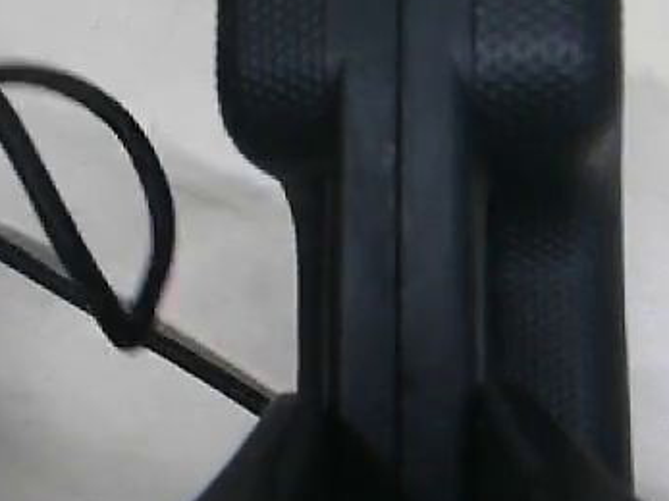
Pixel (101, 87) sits 14.1 inches from the camera.
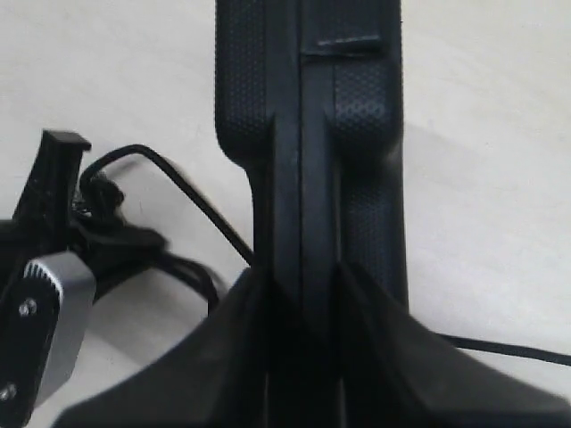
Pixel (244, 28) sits 5.0 inches from the camera.
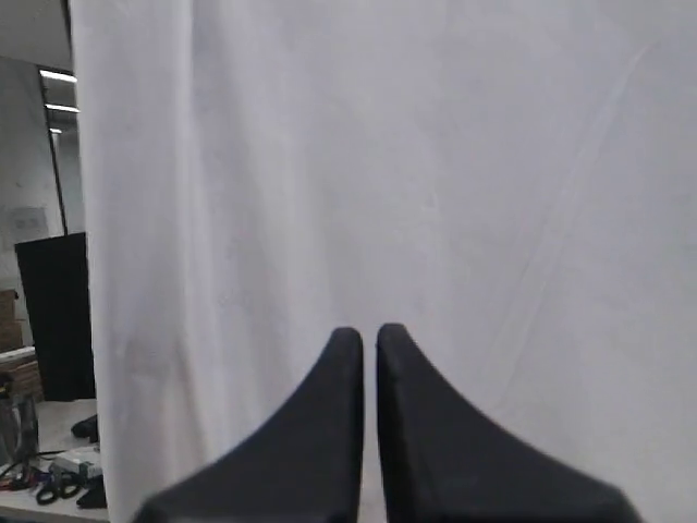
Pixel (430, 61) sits 27.3 inches from the camera.
